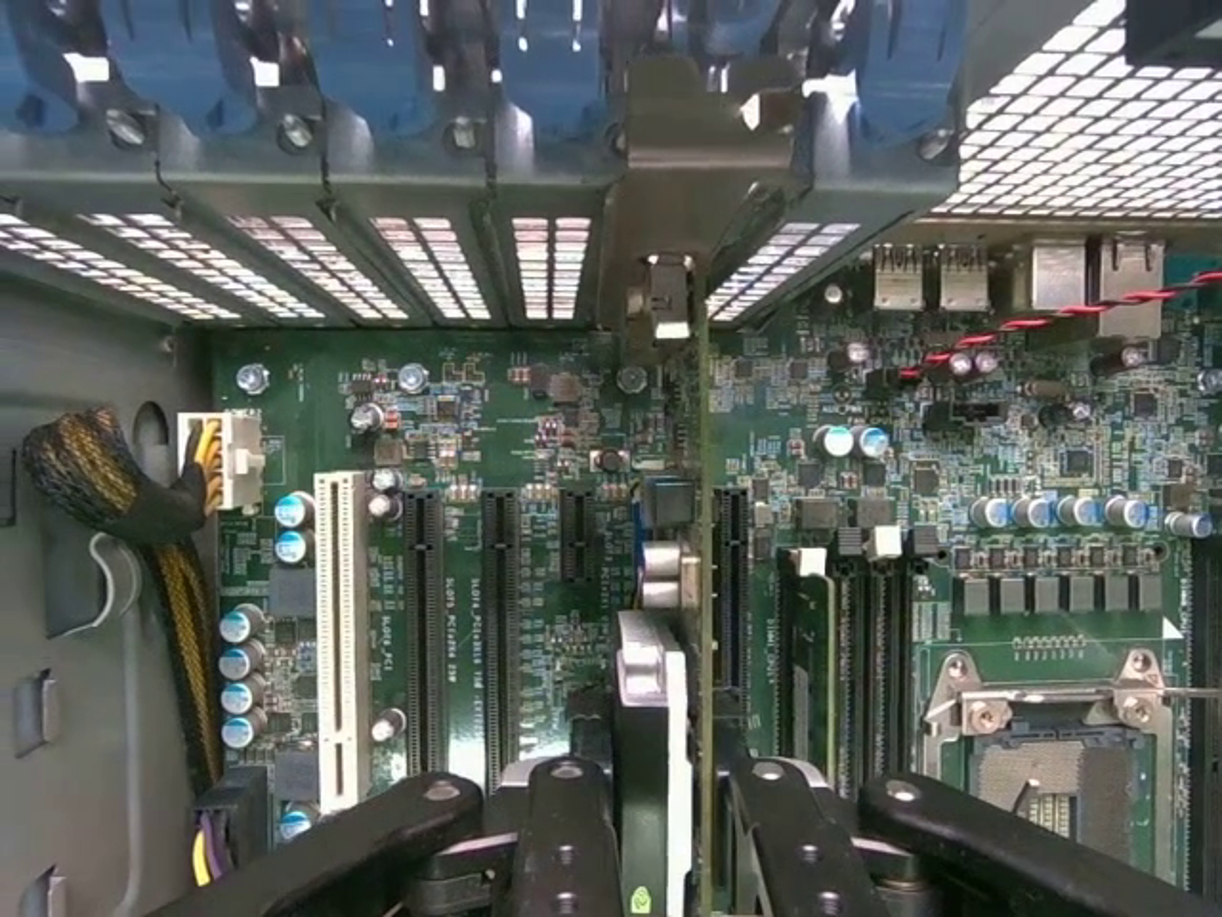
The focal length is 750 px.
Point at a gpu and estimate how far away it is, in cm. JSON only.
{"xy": [644, 736], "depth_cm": 11.6}
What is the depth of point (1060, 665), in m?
0.214
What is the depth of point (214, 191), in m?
0.097
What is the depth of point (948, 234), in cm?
18.1
